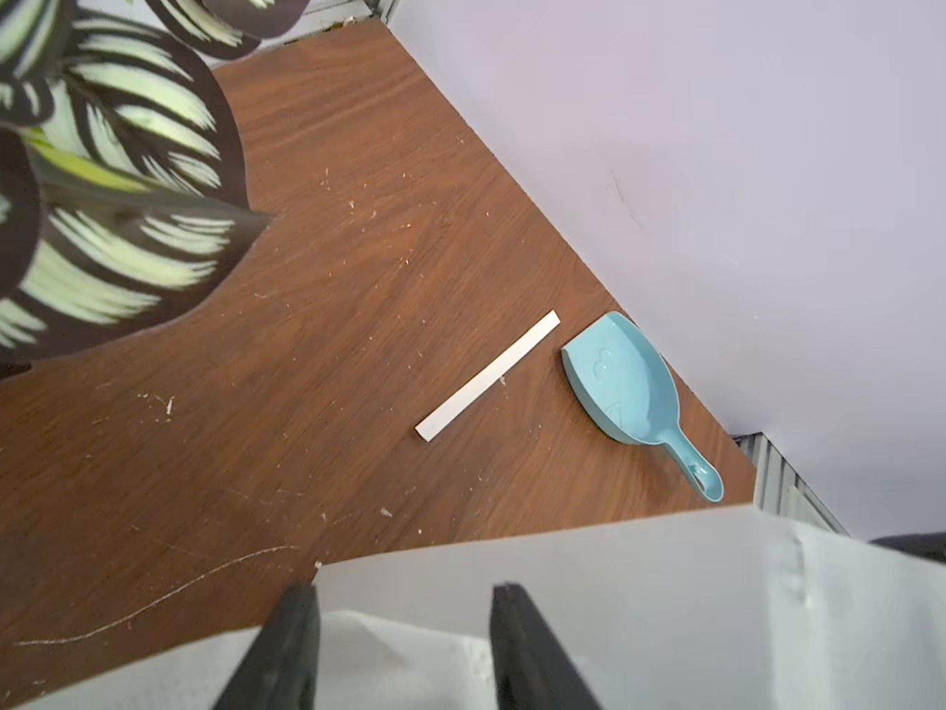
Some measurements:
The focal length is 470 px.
Right or left: which way to slide the gripper toward the white strip at (x=523, y=347)?
a: left
b: right
b
What is the forward (approach-axis) distance from the jaw tips to the white strip at (x=523, y=347)?
a: 17 centimetres
b: 8 centimetres
c: 70 centimetres
d: 34 centimetres
d
